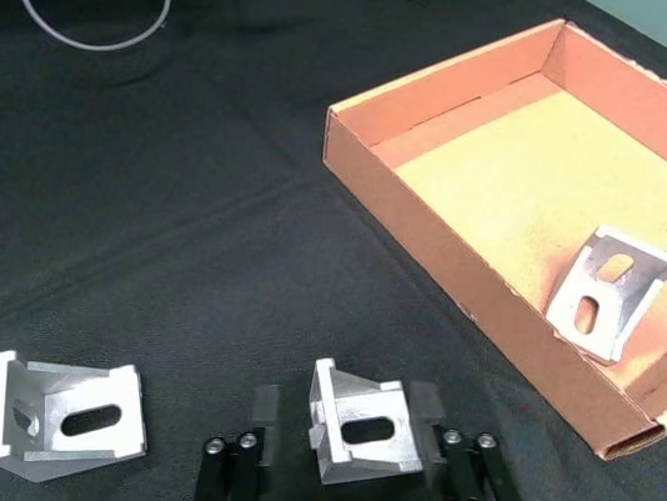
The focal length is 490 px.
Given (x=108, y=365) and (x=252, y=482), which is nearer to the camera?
(x=252, y=482)

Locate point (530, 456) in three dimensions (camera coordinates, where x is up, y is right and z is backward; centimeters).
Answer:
(-8.4, 8.0, -20.6)

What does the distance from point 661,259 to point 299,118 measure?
0.675ft

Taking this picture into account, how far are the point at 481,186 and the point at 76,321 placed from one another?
0.740 feet

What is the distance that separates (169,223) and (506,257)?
0.18 meters

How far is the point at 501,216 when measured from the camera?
27.9 centimetres

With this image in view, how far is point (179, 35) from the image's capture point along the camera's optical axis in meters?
0.34

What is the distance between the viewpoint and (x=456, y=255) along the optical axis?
225 mm

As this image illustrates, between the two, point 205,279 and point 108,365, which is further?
point 205,279

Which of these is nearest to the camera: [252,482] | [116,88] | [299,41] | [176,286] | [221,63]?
[252,482]

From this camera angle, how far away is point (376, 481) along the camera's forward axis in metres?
0.19

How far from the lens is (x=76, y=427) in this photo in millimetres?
184

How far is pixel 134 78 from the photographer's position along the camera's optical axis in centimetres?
31.2

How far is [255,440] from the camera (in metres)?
0.14

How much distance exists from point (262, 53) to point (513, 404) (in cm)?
27.4

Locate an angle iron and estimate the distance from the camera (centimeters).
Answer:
(359,430), 20.2 centimeters

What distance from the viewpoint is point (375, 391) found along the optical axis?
20.3cm

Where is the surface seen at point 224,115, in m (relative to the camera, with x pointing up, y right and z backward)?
(0.084, -0.068, -0.301)
